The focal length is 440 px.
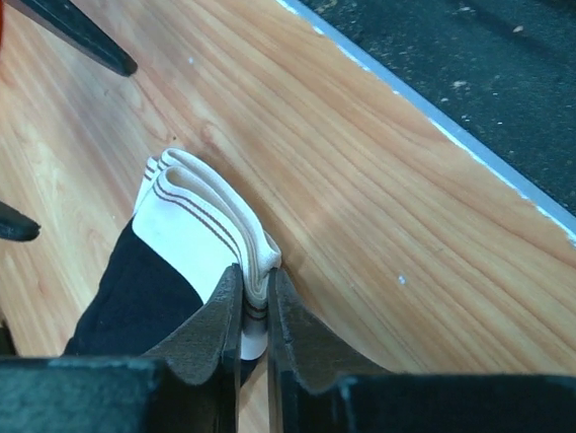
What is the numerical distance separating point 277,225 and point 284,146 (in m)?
0.027

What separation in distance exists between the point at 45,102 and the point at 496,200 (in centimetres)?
27.4

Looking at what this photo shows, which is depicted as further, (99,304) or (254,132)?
(99,304)

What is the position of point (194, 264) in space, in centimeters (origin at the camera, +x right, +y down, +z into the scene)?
(-3.4, 1.8, 15.9)

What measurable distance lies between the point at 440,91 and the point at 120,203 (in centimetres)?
16.2

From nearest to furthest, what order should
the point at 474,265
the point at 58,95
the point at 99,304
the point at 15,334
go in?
the point at 474,265
the point at 99,304
the point at 58,95
the point at 15,334

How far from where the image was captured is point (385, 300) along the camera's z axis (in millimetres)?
130

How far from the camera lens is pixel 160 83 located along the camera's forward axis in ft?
0.626

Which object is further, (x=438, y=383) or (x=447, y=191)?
(x=447, y=191)

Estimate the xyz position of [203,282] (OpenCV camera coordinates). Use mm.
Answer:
(-31, 24, 159)

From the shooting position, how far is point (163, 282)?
18.6 cm

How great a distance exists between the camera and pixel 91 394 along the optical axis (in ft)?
0.103

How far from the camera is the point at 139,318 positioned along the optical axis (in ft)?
0.656

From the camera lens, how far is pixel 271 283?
12.6 cm

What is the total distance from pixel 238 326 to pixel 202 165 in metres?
0.075

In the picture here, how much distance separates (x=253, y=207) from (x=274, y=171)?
0.66 inches

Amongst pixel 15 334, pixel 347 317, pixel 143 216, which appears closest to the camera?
pixel 347 317

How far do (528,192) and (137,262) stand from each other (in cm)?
15.6

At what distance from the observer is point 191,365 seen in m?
0.071

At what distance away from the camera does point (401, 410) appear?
0.106ft

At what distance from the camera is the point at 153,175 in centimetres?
15.9

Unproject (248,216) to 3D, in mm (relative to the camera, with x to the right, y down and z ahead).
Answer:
(-14, 0, 150)

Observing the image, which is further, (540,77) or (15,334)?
(15,334)
